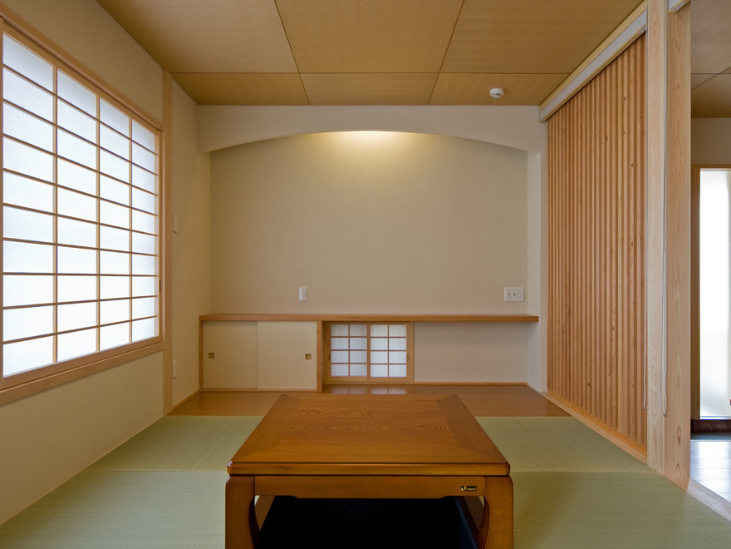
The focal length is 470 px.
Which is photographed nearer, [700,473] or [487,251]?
[700,473]

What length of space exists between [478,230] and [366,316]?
133 centimetres

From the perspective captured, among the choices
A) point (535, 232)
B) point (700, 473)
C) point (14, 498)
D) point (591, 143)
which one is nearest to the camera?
point (14, 498)

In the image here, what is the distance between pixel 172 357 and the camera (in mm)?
3562

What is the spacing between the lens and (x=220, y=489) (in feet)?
7.27

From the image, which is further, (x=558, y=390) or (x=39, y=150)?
(x=558, y=390)

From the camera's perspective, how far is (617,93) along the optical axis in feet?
9.66

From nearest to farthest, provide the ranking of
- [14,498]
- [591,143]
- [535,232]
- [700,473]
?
[14,498]
[700,473]
[591,143]
[535,232]

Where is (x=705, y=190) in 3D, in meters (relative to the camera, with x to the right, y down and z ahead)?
(2.86, -0.71, 3.92)

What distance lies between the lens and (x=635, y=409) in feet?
8.99

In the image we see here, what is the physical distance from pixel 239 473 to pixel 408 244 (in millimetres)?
3181

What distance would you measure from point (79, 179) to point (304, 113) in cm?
211

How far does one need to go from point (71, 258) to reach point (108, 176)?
1.92ft

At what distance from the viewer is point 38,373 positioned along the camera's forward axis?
7.06 feet

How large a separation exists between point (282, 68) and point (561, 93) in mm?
2169

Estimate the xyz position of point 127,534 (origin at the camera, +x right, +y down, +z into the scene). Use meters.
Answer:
(-0.93, 1.02, 1.83)

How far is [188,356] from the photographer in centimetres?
392

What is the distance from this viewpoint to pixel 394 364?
4.46m

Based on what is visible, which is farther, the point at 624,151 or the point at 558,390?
the point at 558,390

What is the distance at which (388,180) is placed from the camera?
4.43 m

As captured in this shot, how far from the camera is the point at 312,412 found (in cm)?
205

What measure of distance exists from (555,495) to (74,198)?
2811 mm

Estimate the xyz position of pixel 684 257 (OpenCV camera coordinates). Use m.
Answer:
(1.61, -0.09, 2.35)
